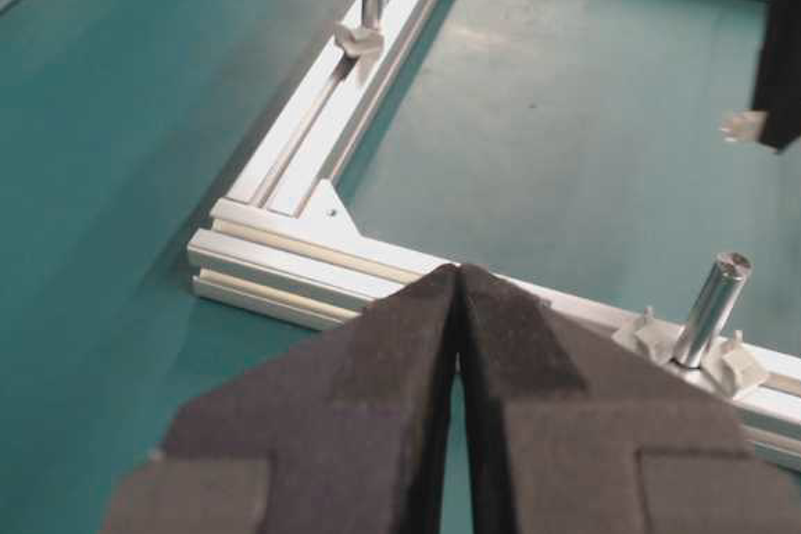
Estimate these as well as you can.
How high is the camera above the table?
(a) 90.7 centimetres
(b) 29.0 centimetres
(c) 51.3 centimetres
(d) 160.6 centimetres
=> b
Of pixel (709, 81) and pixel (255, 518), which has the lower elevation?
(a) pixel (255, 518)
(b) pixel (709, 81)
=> b
